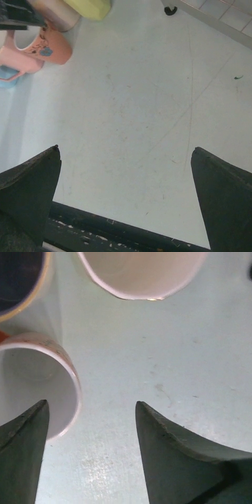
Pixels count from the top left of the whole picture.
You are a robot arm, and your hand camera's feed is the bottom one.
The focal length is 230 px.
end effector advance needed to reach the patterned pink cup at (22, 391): 6.3 cm
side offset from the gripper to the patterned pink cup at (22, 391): 7.5 cm to the left
